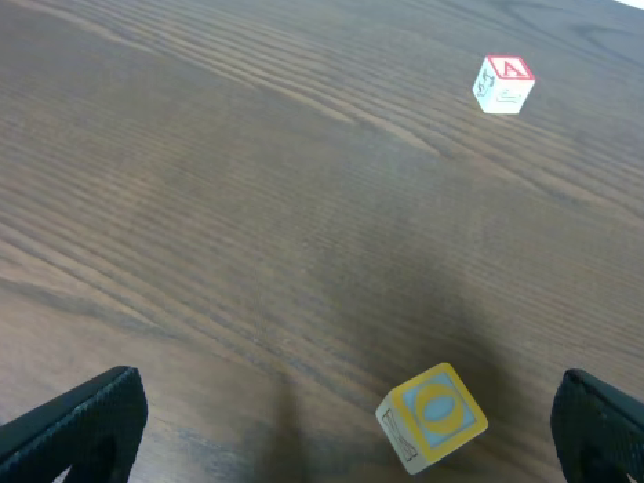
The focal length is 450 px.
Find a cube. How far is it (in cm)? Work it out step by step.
Pixel: (429, 414)
Endpoints: (391, 439), (468, 392)
Apparent size = √((468 - 391)² + (439 - 392)²) = 90 px
Physical size ≈ 3.7 cm
Distance = focal length · physical size / apparent size = 450 · 3.7 / 90 = 18.5 cm
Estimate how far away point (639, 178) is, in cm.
31.9
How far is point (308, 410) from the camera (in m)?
0.20
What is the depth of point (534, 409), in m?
0.21
